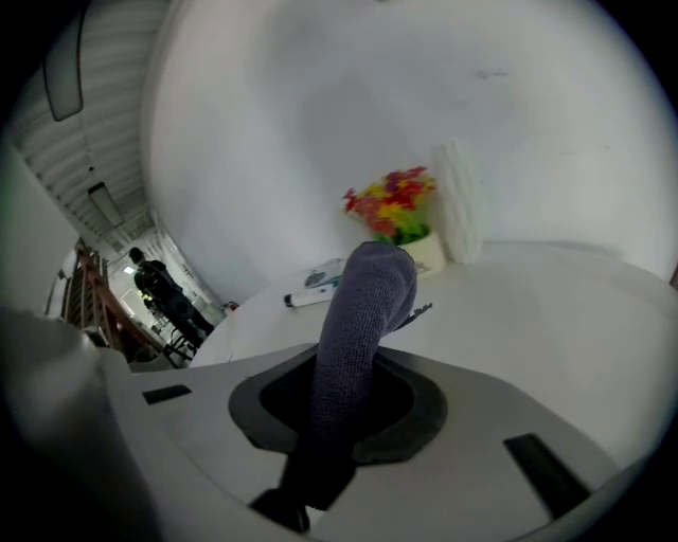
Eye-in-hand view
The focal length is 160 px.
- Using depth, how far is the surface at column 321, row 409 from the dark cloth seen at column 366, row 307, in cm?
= 6.3
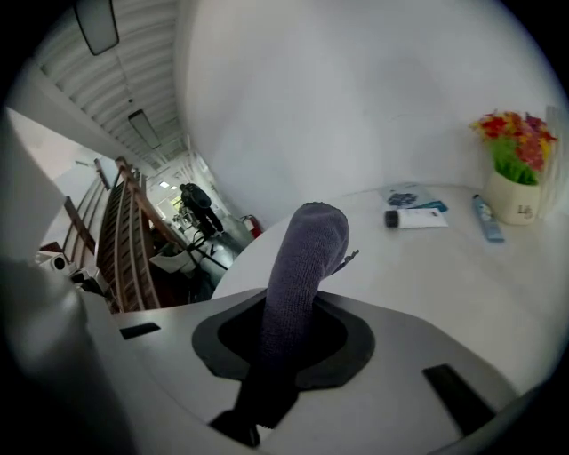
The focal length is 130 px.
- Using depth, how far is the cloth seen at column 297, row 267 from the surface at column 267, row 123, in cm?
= 68.2
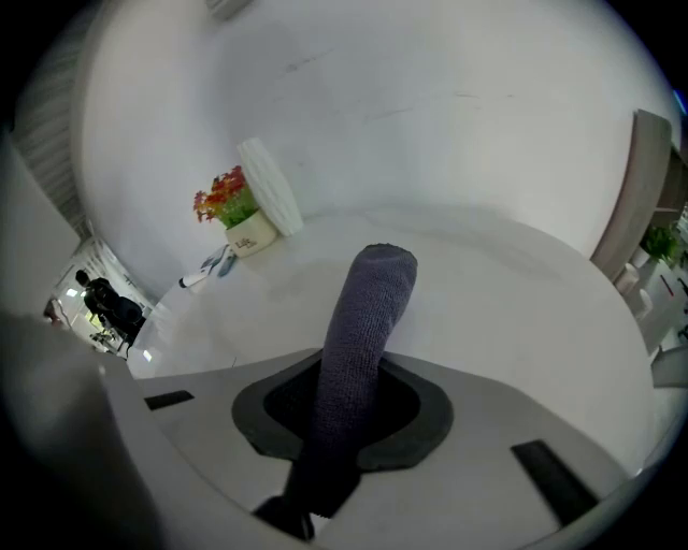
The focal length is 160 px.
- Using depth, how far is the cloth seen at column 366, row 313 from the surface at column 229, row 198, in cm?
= 35.2
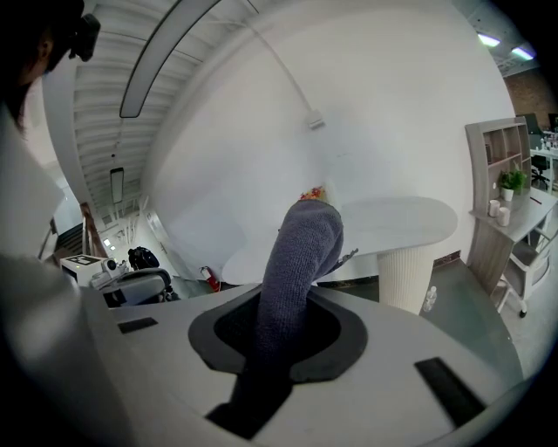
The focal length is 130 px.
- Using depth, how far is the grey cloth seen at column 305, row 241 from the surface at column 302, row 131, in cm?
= 88.7
